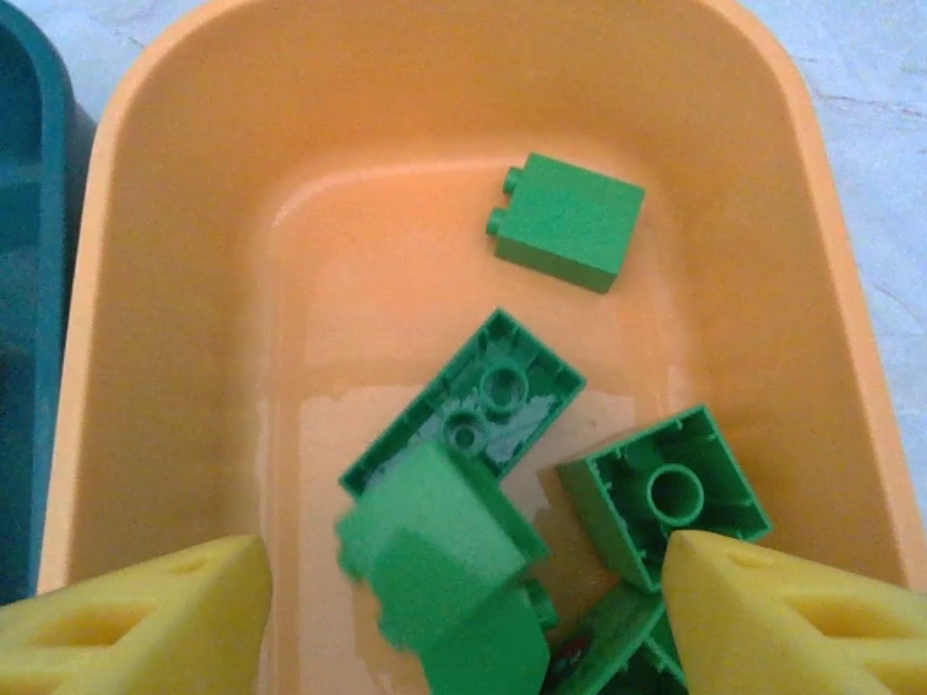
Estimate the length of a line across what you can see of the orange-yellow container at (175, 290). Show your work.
Physical span ≈ 16.4 cm
Edge pixels: (68, 347), (875, 347)
Apparent span = 875 - 68 = 807 px
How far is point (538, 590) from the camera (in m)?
0.143
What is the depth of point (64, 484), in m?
0.110
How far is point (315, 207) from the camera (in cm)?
19.5
